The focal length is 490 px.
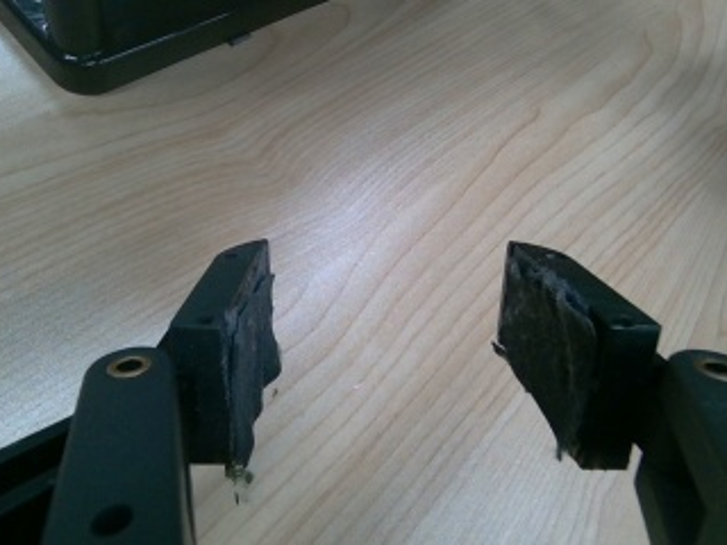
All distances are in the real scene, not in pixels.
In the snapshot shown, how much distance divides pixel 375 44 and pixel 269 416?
17.0 cm

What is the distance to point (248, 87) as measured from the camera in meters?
0.19

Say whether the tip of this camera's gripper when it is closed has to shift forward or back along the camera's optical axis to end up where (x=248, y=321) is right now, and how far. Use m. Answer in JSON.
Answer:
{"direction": "back", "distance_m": 0.030}

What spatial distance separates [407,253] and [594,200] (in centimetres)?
10.5

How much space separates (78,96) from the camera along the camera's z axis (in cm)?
16.1

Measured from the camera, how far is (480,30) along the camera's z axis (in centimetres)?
25.6

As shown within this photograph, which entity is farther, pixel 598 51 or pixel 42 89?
pixel 598 51

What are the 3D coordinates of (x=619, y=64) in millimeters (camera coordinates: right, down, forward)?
(146, -120, 289)

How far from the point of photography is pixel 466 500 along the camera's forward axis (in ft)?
0.50

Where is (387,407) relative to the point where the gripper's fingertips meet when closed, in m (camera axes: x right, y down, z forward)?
(0.003, 0.040, 0.043)

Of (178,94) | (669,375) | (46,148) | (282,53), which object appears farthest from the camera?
(282,53)

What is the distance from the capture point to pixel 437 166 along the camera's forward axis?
0.20 metres

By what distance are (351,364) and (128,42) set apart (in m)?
0.13

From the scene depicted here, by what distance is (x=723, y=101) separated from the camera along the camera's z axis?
1.031 ft

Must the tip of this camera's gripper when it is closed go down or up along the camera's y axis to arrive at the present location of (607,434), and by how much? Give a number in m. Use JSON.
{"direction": "down", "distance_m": 0.022}

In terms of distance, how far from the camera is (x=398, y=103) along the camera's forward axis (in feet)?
0.70

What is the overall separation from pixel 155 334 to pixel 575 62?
259mm

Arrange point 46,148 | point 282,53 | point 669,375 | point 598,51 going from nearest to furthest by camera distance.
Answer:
point 669,375 < point 46,148 < point 282,53 < point 598,51

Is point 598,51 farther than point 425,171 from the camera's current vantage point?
Yes

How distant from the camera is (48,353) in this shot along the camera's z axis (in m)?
0.13

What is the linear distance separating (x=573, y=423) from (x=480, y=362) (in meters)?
0.10

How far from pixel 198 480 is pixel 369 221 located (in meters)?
0.10

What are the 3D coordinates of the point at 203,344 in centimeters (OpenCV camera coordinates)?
(-2.3, 1.0, 7.0)

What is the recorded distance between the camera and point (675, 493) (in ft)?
0.22

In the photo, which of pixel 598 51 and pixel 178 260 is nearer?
pixel 178 260

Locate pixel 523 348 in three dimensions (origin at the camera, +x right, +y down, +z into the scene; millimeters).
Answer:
(29, 14, 93)

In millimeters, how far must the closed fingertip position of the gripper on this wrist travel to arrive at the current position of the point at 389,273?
64
